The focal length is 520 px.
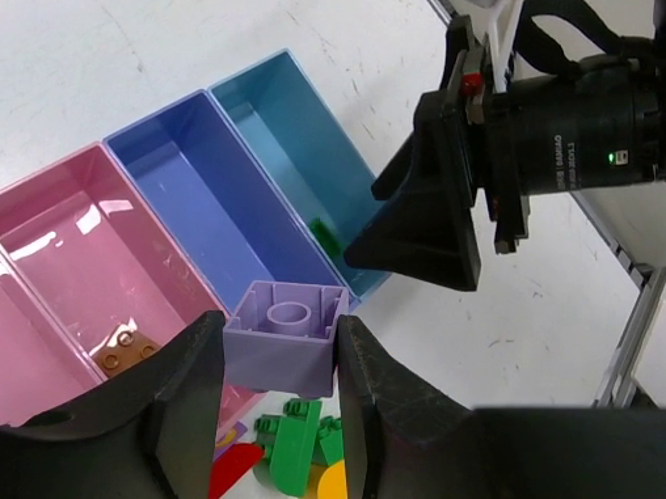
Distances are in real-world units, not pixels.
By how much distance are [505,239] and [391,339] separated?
19.5 cm

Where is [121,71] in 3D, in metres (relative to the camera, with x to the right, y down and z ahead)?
(-0.152, -0.128, 0.364)

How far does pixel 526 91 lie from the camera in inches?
9.38

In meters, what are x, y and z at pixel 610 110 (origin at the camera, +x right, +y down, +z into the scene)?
(0.115, -0.058, 0.223)

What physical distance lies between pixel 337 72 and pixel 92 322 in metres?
0.30

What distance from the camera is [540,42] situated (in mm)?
237

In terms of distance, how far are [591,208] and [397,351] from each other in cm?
38.6

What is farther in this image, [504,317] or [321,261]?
[504,317]

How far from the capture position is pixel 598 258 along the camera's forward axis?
0.62 meters

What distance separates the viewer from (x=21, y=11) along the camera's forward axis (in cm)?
33.6

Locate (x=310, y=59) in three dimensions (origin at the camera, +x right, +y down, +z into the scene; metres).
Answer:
(-0.021, -0.168, 0.460)

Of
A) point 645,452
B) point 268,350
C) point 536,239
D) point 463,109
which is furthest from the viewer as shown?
point 536,239

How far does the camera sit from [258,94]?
396 mm

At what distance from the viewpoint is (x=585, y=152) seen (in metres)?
0.23

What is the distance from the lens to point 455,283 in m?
0.27

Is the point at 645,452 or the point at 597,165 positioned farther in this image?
the point at 597,165

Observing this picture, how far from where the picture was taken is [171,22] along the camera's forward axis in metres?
0.40

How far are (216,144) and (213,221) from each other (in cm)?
6.1

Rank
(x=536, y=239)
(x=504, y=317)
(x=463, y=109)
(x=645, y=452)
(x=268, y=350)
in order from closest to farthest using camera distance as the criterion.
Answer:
(x=645, y=452) < (x=268, y=350) < (x=463, y=109) < (x=504, y=317) < (x=536, y=239)

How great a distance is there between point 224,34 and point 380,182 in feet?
0.63

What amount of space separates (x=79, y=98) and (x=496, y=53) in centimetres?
27.0

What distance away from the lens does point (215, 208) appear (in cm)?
37.3

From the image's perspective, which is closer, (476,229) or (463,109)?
(463,109)
